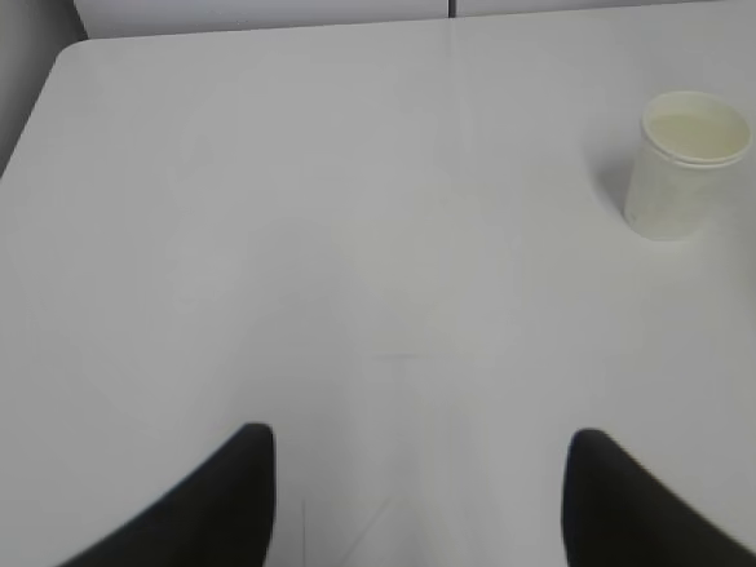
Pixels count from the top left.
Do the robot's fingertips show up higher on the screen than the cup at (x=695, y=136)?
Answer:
No.
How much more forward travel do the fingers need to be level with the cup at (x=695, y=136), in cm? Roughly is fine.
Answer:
33 centimeters or so.
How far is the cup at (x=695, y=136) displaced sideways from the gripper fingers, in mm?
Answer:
180 millimeters to the right or so.
